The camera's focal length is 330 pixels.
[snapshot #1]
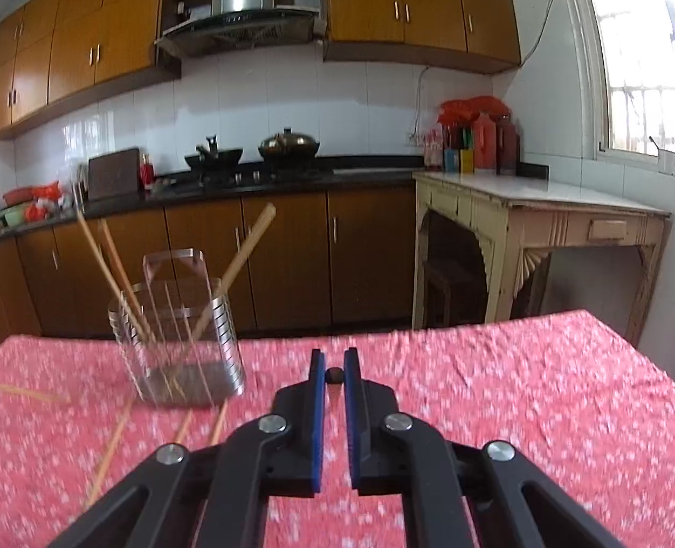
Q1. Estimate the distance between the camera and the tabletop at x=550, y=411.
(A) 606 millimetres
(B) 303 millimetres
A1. B

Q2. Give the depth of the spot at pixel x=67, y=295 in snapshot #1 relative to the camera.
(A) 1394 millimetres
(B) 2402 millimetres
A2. A

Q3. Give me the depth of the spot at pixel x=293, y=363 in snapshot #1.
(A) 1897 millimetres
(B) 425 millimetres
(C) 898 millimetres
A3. B

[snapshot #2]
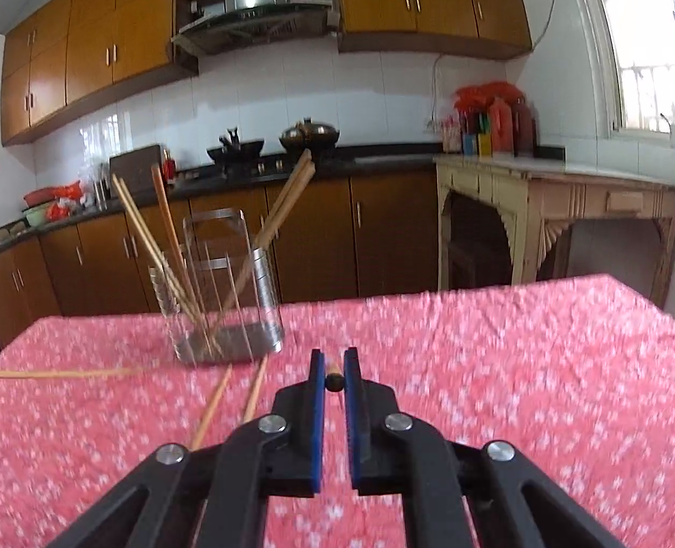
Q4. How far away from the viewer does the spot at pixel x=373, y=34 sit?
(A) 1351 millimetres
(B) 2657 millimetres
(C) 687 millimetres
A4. A

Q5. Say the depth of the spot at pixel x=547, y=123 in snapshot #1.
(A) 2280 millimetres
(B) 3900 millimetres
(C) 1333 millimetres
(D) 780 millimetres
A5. C

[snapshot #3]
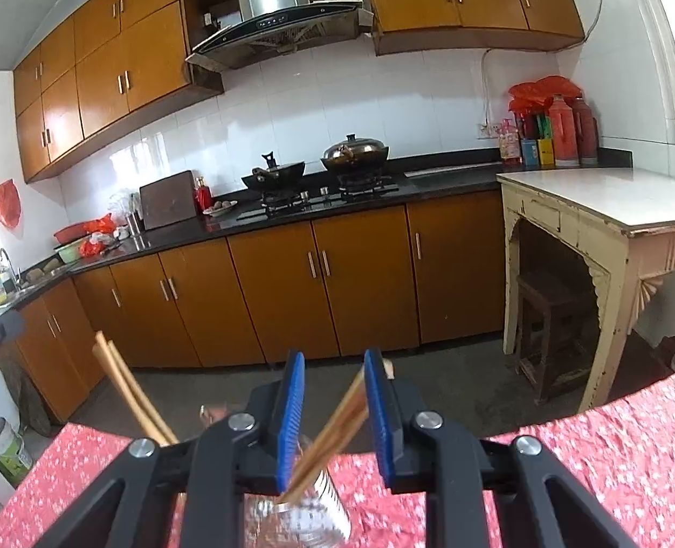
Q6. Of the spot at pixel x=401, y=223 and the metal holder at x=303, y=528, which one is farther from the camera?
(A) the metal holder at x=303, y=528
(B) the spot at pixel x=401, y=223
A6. B

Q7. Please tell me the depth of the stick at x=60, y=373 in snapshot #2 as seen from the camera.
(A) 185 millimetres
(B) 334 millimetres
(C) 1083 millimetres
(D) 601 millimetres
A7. B

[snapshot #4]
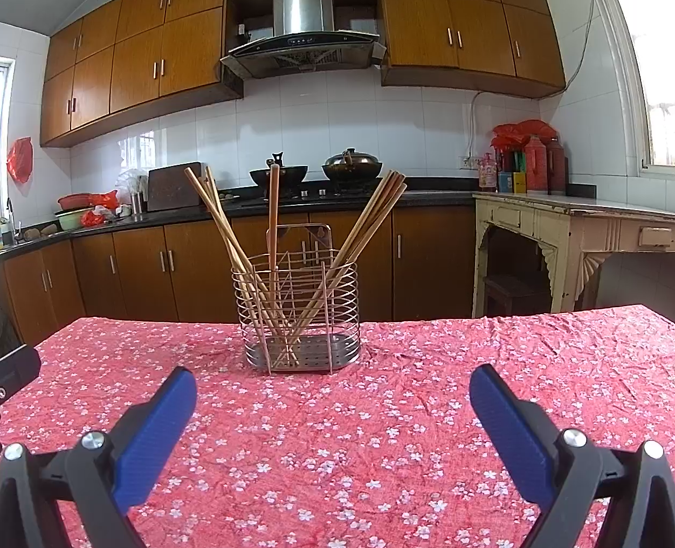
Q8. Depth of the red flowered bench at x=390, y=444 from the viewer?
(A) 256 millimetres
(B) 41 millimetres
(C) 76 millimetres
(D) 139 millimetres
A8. A

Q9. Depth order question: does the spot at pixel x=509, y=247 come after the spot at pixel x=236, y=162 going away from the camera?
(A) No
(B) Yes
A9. A

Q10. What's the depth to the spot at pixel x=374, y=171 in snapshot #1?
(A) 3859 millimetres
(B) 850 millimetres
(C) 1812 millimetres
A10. C

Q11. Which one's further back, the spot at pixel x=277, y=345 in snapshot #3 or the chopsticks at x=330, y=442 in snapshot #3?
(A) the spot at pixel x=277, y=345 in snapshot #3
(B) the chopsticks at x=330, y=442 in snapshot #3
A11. A

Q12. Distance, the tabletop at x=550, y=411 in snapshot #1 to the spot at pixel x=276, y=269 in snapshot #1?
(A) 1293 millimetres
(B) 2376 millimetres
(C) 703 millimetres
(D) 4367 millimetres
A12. A

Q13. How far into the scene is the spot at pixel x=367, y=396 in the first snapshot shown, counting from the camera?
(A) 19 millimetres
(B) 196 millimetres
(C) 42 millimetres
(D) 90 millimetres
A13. D

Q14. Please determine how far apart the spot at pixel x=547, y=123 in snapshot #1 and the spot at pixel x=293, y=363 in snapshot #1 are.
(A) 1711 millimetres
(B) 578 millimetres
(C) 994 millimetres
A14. A

